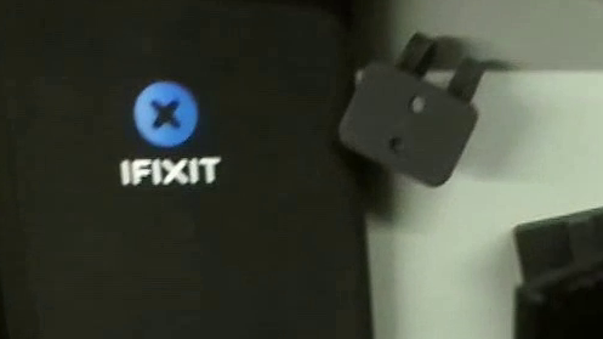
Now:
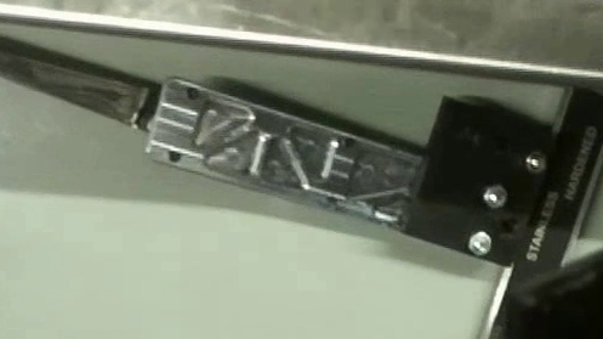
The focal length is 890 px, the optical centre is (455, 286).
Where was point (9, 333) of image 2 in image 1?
[579, 173]
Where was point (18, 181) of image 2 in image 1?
[590, 62]
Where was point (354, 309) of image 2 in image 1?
out of view
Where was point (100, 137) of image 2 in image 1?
out of view
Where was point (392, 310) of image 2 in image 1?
out of view
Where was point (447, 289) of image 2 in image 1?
out of view
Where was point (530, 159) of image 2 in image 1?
out of view
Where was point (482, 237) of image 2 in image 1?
out of view
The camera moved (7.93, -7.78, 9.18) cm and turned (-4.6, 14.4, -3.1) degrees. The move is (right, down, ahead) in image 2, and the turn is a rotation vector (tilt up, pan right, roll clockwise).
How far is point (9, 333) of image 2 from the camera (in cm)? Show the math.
Match in image 1: (579, 173)
Lens distortion: small
Without the rotation = (579, 173) rotated by (4.6, -14.4, 3.1) degrees = (362, 101)
Shift in x = 362 - 9 = 353 px
Pixels from centre = 362 - 455 = -93 px
Depth = (focal length * move right - pixels from centre * move ahead) / shift = (890 * 7.93 - (-93) * 9.18) / 353 = (7057.7 - (-853.74)) / 353 = 7911.44 / 353 = 22.4 cm
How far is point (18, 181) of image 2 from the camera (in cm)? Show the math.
Match in image 1: (590, 62)
Lens distortion: small
Without the rotation = (590, 62) rotated by (4.6, -14.4, 3.1) degrees = (380, -12)
Shift in x = 380 - 18 = 362 px
Pixels from centre = 380 - 455 = -75 px
Depth = (focal length * move right - pixels from centre * move ahead) / shift = (890 * 7.93 - (-75) * 9.18) / 362 = (7057.7 - (-688.5)) / 362 = 7746.2 / 362 = 21.4 cm
